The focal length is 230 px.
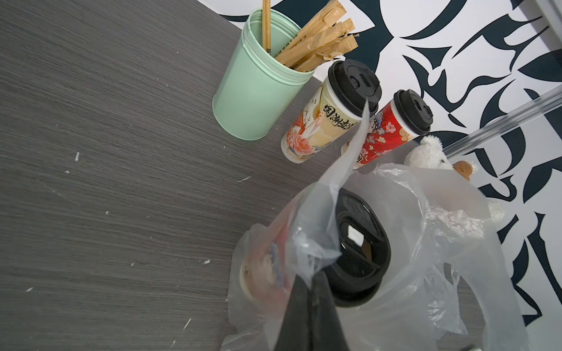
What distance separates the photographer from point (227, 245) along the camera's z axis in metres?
0.31

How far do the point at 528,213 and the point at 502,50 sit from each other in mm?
422

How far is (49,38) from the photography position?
29.9 cm

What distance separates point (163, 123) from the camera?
12.96 inches

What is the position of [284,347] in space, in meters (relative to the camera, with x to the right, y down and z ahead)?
(0.002, 0.042, 0.065)

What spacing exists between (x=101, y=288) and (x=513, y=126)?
1.01 meters

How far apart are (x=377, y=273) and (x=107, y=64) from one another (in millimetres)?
394

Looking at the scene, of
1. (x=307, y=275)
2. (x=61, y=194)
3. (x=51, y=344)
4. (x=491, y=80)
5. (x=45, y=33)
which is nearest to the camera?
(x=307, y=275)

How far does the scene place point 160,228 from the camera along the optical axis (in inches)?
11.09

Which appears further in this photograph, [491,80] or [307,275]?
[491,80]

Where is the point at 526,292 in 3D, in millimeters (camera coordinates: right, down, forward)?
(637, 285, 552)

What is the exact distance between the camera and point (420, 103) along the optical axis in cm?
37.6

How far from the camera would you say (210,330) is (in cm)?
26.9

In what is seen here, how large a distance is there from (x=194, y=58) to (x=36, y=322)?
35.4 centimetres

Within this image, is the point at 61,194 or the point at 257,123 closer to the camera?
the point at 61,194

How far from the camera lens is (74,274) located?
23.6 centimetres

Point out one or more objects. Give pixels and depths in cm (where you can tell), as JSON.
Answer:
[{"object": "clear plastic carrier bag", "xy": [416, 244]}, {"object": "lid", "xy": [359, 244], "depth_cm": 17.5}]

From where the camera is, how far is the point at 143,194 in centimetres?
28.6
